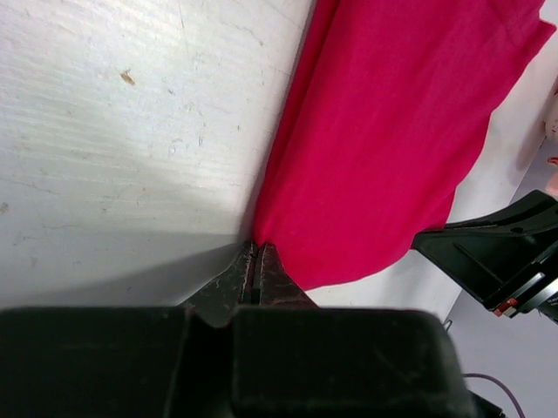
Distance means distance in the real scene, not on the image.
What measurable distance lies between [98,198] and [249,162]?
5.5 cm

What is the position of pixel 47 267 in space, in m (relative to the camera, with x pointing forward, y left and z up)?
(0.093, 0.062, -0.015)

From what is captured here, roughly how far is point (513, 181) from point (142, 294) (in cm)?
64.5

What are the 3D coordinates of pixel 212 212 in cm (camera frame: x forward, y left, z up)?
(12.7, 2.2, 0.0)

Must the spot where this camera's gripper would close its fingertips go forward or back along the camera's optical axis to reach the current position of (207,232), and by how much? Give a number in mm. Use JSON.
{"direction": "back", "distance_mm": 20}

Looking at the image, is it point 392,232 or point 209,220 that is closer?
point 209,220

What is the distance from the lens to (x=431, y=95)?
0.20 m

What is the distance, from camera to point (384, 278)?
311 millimetres

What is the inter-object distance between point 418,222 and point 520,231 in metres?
0.08

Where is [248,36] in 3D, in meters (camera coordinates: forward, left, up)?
(0.106, 0.008, 0.055)

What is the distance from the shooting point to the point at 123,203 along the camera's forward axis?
0.10 m

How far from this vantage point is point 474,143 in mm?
275

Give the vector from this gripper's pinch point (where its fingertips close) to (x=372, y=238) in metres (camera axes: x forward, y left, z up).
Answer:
(0.081, -0.073, -0.001)

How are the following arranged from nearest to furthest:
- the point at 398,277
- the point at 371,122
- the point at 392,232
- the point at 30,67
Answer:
the point at 30,67 → the point at 371,122 → the point at 392,232 → the point at 398,277

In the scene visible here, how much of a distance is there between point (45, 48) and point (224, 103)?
5.0 cm

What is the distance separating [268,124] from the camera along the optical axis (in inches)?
5.03

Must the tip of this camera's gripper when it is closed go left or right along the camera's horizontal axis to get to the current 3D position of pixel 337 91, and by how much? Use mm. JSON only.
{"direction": "right", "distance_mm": 31}

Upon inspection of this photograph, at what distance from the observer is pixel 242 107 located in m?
0.12

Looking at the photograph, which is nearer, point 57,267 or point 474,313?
point 57,267

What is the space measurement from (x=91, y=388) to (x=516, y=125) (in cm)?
50.9

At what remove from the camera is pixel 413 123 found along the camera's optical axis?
7.87 inches

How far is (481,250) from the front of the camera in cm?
27.9

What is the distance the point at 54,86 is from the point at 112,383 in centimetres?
7.3

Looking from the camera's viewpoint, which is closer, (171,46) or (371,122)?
(171,46)

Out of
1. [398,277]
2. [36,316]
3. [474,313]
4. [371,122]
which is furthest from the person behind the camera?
[474,313]

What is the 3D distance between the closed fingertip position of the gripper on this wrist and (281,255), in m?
0.02

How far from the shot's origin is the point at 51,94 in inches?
3.04
